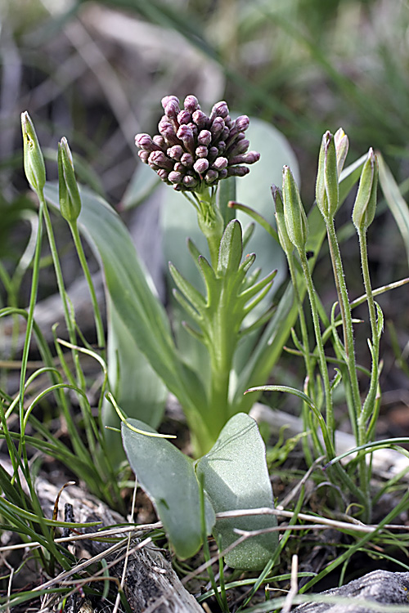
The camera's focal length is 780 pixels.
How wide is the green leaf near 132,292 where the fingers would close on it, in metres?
0.01 m
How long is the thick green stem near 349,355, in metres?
0.06 m
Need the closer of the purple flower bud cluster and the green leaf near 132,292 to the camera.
the purple flower bud cluster
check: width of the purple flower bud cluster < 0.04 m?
yep
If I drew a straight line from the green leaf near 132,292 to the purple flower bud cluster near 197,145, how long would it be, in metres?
0.04 m
